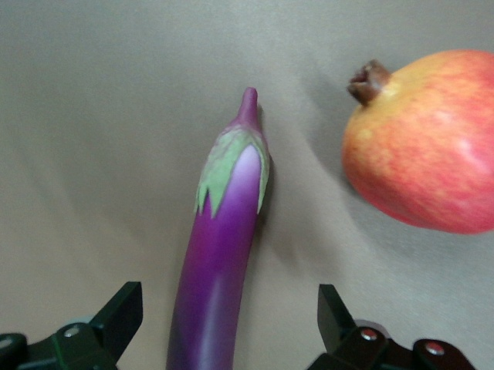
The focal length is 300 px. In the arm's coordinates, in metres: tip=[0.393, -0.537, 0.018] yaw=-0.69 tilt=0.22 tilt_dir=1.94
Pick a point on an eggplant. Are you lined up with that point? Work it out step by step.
Eggplant: pixel (220, 254)
Going straight down, the gripper lands at: (230, 301)
Gap right in the picture ≈ 0.000 m
Gap up in the picture ≈ 0.030 m
Picture right, in the arm's axes = (cos(yaw), sin(yaw)) = (cos(-0.69), sin(-0.69)) = (0.771, -0.637)
Picture up, in the arm's axes = (-sin(yaw), cos(yaw)) = (0.637, 0.771)
Move = gap right × picture right + gap up × picture up = 0.000 × (0.771, -0.637) + 0.030 × (0.637, 0.771) = (0.019, 0.023) m
New position = tip + move = (0.393, -0.537) + (0.019, 0.023) = (0.412, -0.514) m
Length of the move = √(0.019² + 0.023²) = 0.030 m
Lined up (within 0.02 m)? 0.030 ≥ 0.02, so no
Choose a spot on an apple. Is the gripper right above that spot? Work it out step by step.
Apple: pixel (424, 142)
Going straight down, the gripper lands at: (230, 301)
Gap right in the picture ≈ 0.084 m
Gap up in the picture ≈ 0.076 m
Picture right, in the arm's axes = (cos(yaw), sin(yaw)) = (cos(-0.69), sin(-0.69)) = (0.771, -0.637)
Picture up, in the arm's axes = (-sin(yaw), cos(yaw)) = (0.637, 0.771)
Move = gap right × picture right + gap up × picture up = 0.084 × (0.771, -0.637) + 0.076 × (0.637, 0.771) = (0.113, 0.005) m
New position = tip + move = (0.393, -0.537) + (0.113, 0.005) = (0.506, -0.532) m
Length of the move = √(0.113² + 0.005²) = 0.113 m
Lined up (within 0.02 m)? 0.113 ≥ 0.02, so no
